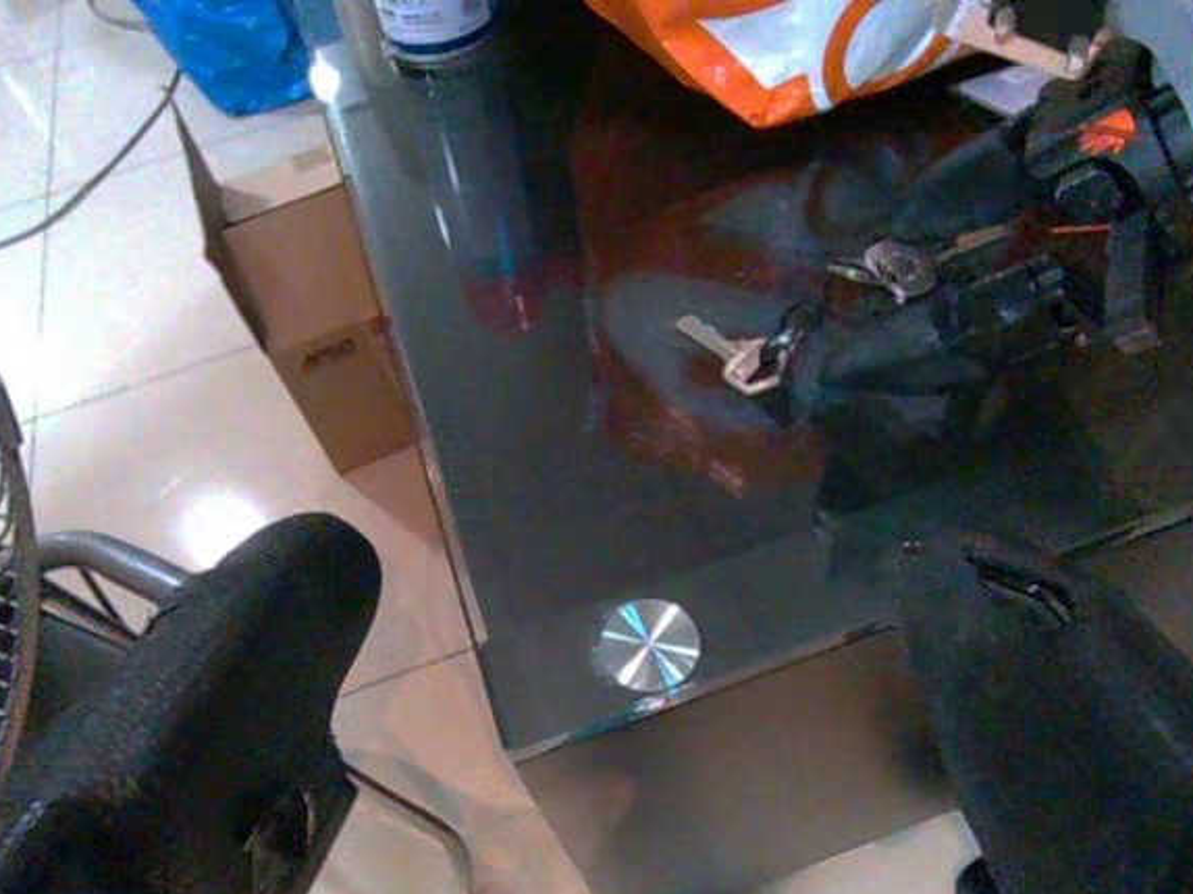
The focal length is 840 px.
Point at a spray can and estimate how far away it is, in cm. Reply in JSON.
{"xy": [427, 32], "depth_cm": 41.3}
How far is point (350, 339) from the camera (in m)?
0.848
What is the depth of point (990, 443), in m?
0.269
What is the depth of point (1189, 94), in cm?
17.3
